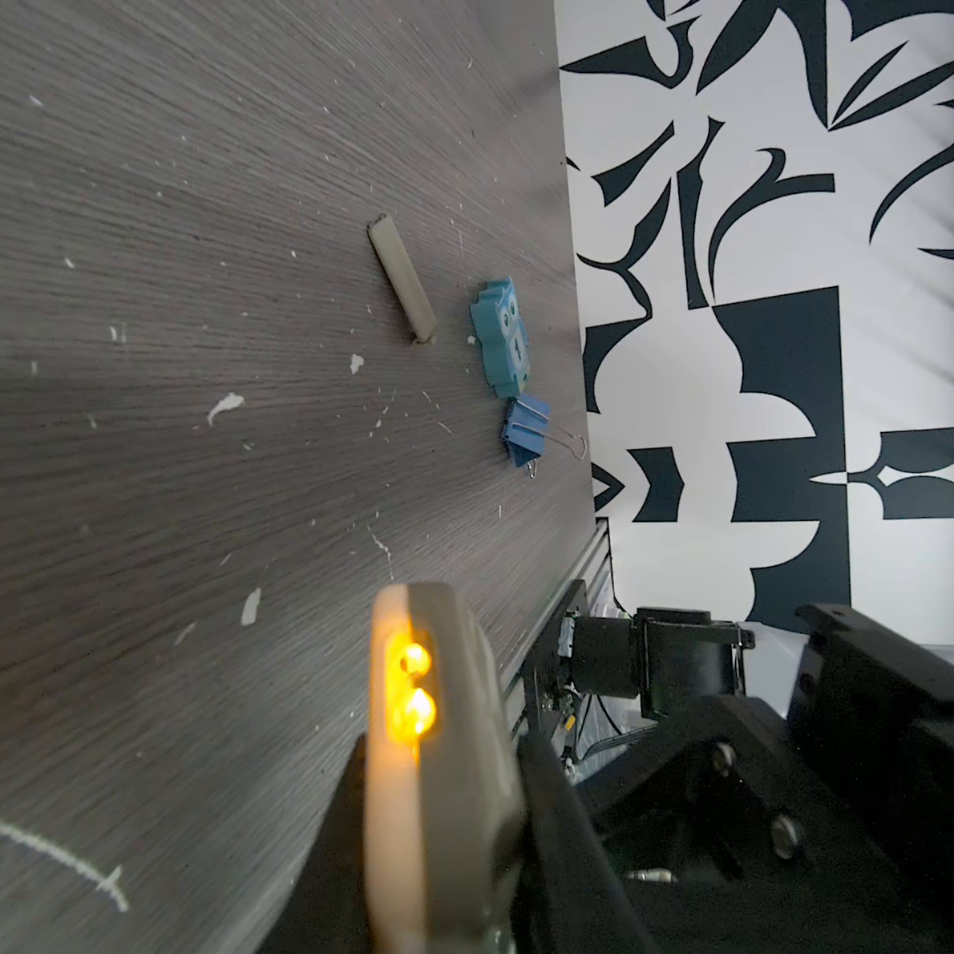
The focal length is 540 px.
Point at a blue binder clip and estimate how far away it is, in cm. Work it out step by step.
Pixel: (527, 418)
Edges: (519, 466), (530, 396)
Size in pixels = sqrt((530 - 519)^2 + (466 - 396)^2) = 71 px
True size ≈ 5.2 cm
Distance = focal length * true size / size in pixels = 540 * 5.2 / 71 = 39.5 cm
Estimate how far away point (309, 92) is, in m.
0.21
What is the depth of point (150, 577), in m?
0.14
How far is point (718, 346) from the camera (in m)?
0.69
